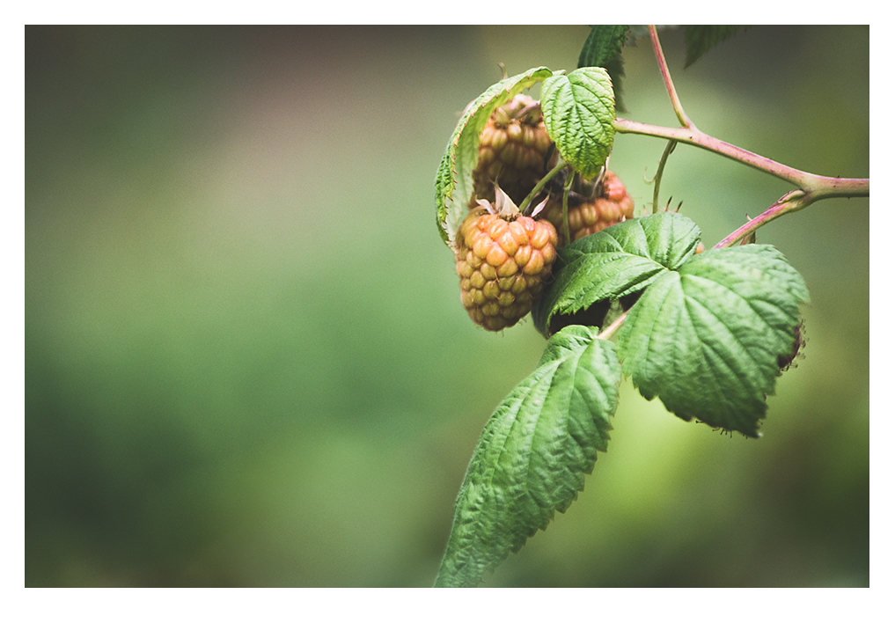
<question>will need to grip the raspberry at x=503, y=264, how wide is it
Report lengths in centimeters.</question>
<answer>1.7 cm</answer>
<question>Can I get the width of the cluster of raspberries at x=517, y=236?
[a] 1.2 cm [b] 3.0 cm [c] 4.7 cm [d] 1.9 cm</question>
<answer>[b] 3.0 cm</answer>
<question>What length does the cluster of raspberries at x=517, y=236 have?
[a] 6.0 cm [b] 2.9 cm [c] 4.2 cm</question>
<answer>[c] 4.2 cm</answer>
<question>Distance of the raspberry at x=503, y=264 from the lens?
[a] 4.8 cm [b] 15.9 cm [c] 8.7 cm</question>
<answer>[b] 15.9 cm</answer>
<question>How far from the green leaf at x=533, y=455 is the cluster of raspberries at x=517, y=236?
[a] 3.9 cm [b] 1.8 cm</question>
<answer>[a] 3.9 cm</answer>
